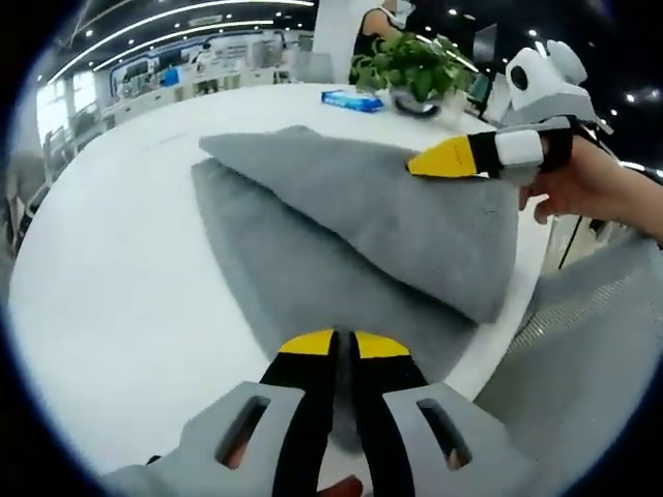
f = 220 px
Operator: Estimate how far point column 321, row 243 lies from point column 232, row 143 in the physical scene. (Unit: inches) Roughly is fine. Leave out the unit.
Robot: 6
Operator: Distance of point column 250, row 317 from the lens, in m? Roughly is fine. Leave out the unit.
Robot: 0.12
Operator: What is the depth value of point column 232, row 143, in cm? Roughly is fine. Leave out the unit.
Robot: 21
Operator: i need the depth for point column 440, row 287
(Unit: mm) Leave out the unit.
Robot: 127
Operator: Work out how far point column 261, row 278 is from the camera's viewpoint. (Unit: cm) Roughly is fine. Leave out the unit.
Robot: 14
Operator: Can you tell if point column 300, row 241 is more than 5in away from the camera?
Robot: Yes
